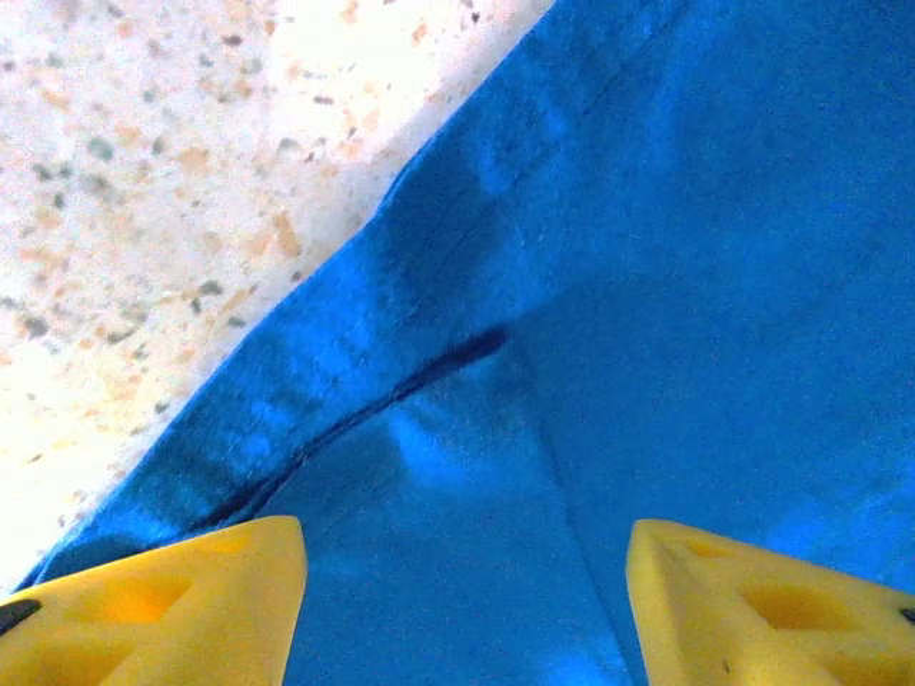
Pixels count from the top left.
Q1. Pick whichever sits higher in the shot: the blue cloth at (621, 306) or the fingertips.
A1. the blue cloth at (621, 306)

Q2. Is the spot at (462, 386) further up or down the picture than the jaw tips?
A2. up

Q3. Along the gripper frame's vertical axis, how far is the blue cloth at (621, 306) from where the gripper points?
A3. up 2.3 cm

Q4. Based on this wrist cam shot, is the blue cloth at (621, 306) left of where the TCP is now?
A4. no

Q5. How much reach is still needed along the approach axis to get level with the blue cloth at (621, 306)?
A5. 4.9 cm

